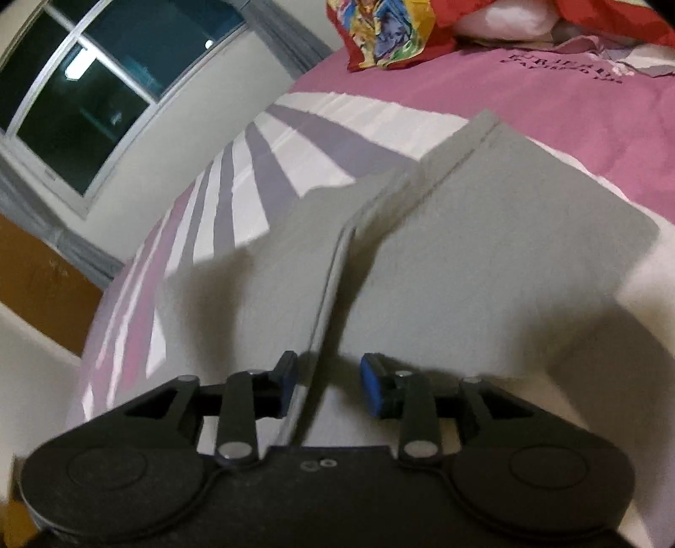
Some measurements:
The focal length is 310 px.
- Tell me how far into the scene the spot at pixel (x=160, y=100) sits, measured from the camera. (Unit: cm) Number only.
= 145.6
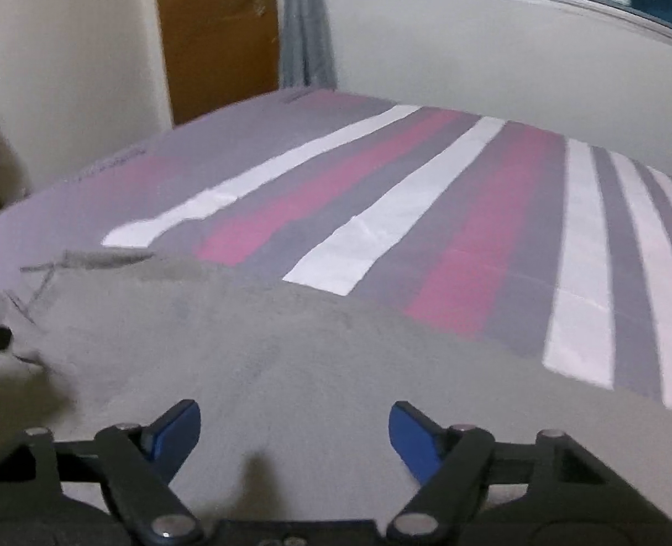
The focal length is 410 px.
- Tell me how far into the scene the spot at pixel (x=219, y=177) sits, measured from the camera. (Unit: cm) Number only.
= 52.8
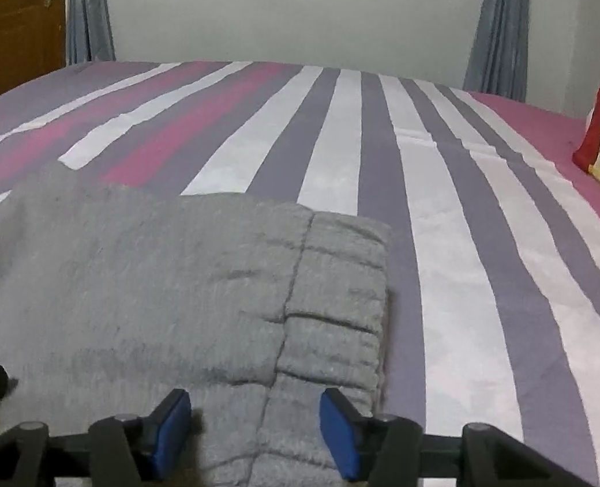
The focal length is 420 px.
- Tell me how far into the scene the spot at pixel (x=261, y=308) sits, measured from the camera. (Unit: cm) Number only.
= 19.0
